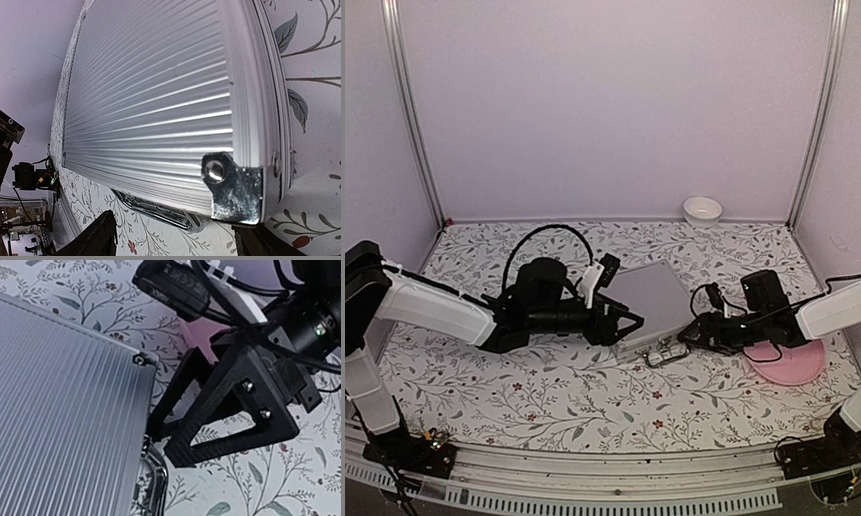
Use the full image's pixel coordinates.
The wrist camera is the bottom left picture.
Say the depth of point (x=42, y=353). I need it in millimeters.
The depth is 215 mm.

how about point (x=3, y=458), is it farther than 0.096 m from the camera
Yes.

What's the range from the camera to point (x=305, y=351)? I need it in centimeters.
About 23.2 cm.

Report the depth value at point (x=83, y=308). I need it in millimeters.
I'd say 357 mm.

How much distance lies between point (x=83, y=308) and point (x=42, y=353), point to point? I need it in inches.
Approximately 6.1 in.

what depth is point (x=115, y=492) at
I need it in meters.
Depth: 0.177 m.

